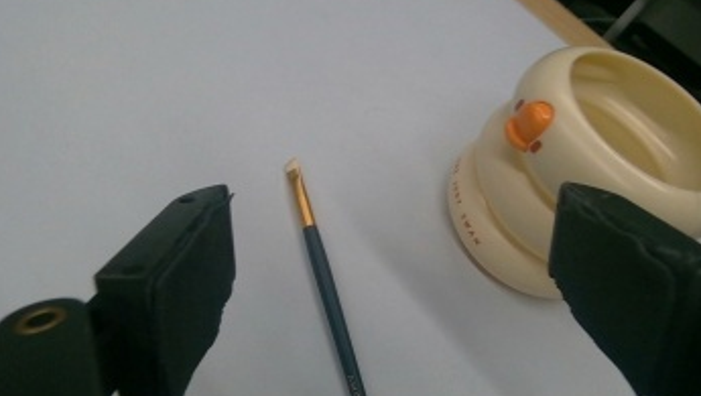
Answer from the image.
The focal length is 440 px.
far object the pot seen at column 596, row 141 vs the brush seen at column 326, row 281	The brush
point column 15, row 214 depth (from camera)	191 mm
direct distance point column 441, row 311–the brush seen at column 326, row 281	63 mm
line length point column 29, row 291 to the pot seen at column 596, row 141	232 mm
lens-to-point column 281, row 47 distance	288 mm
